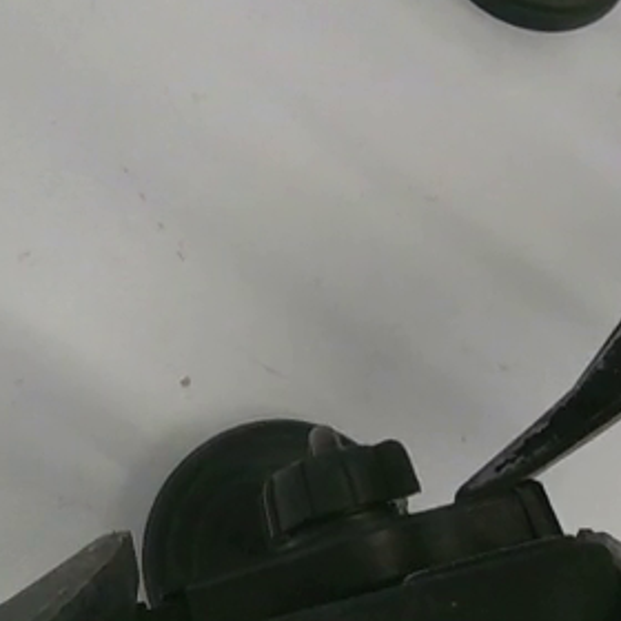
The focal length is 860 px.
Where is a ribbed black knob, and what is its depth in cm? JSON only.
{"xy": [342, 480], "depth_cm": 15.0}
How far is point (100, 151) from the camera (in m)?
0.379
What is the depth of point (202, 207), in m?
0.383
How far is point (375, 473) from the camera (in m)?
0.152
